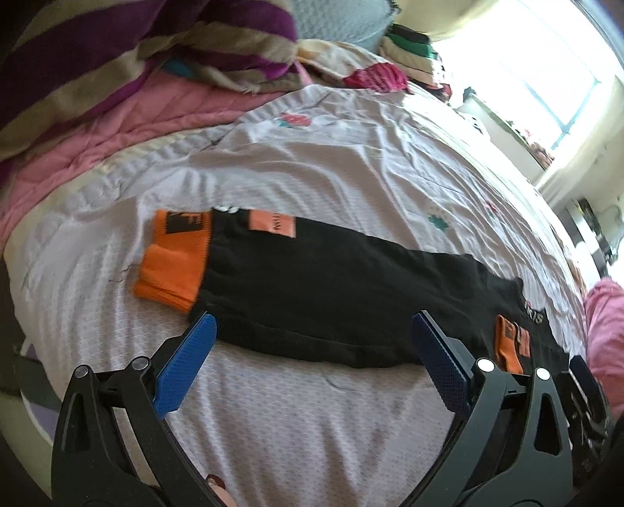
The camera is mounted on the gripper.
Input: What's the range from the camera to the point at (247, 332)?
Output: 149 mm
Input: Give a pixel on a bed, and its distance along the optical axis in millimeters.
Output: (351, 164), 296 mm
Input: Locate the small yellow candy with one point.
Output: not in frame
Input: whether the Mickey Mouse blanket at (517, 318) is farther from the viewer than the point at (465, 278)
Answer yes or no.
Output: not in frame
